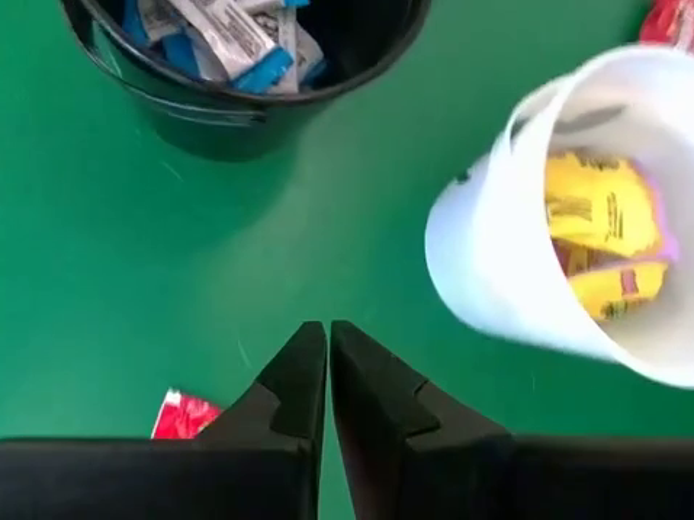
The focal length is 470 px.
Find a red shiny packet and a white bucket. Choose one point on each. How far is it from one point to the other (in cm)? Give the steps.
Red shiny packet: pixel (189, 413), depth ≈ 24.8 cm
White bucket: pixel (648, 105), depth ≈ 23.2 cm
Difference across the image ≈ 28.1 cm
Depth difference = 24.8 - 23.2 = 1.6 cm
Total distance = √(difference across the image² + depth difference²) = √(28.1² + 1.6²) = 28.1 cm
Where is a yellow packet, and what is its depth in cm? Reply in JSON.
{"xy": [601, 202], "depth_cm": 22.5}
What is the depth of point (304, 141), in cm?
28.5
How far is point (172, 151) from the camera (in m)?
0.266
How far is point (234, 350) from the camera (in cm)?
26.1
